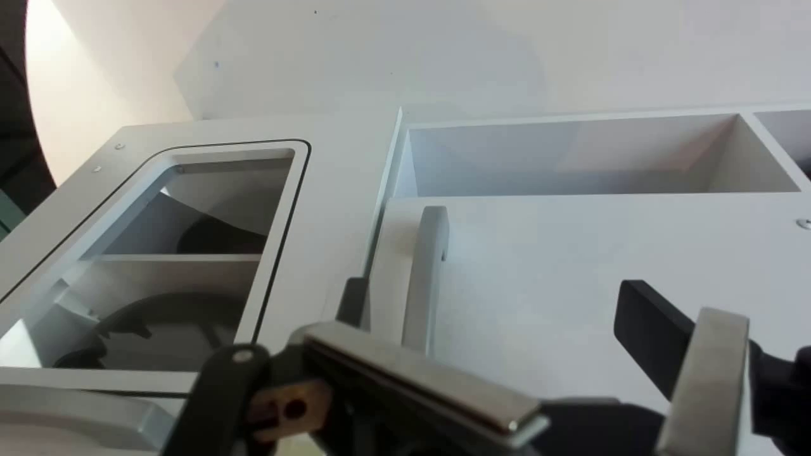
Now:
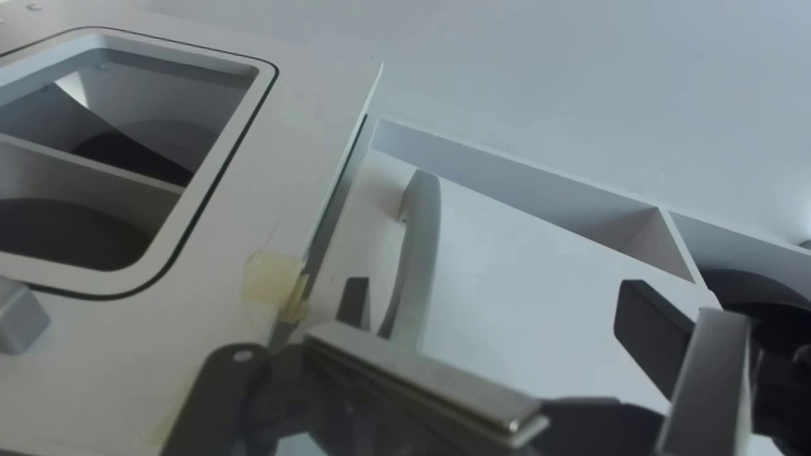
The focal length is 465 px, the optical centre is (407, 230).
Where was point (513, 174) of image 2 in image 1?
[560, 135]
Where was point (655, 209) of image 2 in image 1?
[736, 116]
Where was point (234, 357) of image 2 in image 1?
on the gripper
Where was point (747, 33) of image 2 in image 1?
out of view
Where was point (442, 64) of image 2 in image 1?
[458, 53]
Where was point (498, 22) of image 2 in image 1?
out of view
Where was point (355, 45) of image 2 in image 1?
[374, 69]
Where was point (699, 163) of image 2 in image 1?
[785, 42]
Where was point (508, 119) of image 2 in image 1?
[544, 79]
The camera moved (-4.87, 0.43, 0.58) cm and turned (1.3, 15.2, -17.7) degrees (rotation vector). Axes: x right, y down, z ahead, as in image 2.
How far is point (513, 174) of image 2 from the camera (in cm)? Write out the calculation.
Match in image 1: (560, 135)
Lens distortion: small
Corrected for the turn = (560, 135) rotated by (-1.3, -15.2, 17.7) degrees = (451, 180)
Parallax in x = 451 − 513 = -62 px
Pixels from centre = 451 − 407 = 44 px
Depth = (focal length × move right − pixels from centre × move ahead) / parallax = (465 × (-4.87) − 44 × 0.58) / (-62) = (-2264.55 − 25.52) / (-62) = -2290.07 / (-62) = 36.9 cm
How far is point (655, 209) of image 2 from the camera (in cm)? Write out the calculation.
Match in image 1: (736, 116)
Lens distortion: small
Corrected for the turn = (736, 116) rotated by (-1.3, -15.2, 17.7) degrees = (592, 215)
Parallax in x = 592 − 655 = -63 px
Pixels from centre = 592 − 407 = 185 px
Depth = (focal length × move right − pixels from centre × move ahead) / parallax = (465 × (-4.87) − 185 × 0.58) / (-63) = (-2264.55 − 107.3) / (-63) = -2371.85 / (-63) = 37.6 cm
